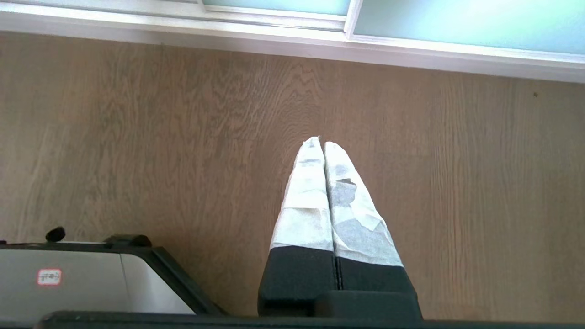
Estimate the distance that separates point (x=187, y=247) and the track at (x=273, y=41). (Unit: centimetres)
That's roughly 50.0cm.
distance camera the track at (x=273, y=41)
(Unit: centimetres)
It's about 66.9cm away.
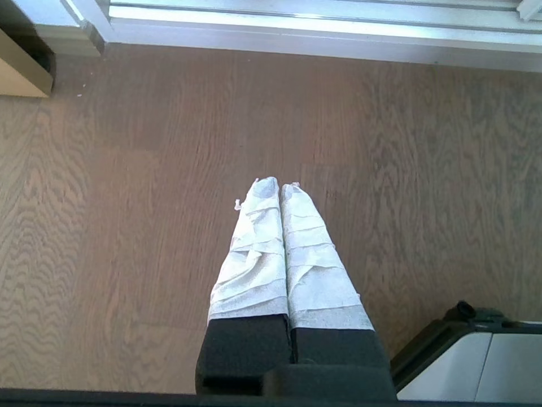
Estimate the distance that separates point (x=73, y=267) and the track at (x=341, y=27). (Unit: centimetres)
That's roughly 65.3cm.
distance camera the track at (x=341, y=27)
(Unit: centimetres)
It's about 67.0cm away.
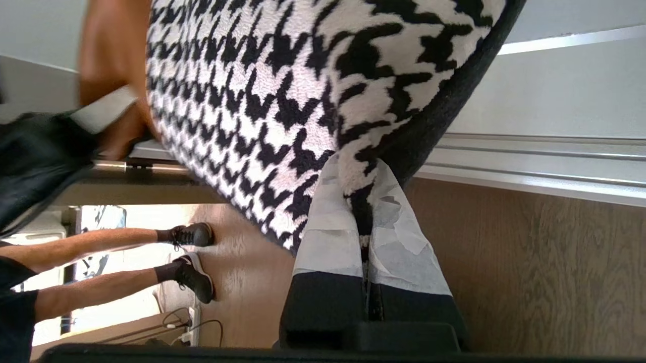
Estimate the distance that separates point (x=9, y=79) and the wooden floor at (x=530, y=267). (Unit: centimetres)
That's roughly 88.3cm.
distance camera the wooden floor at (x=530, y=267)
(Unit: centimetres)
It's about 60.7cm away.
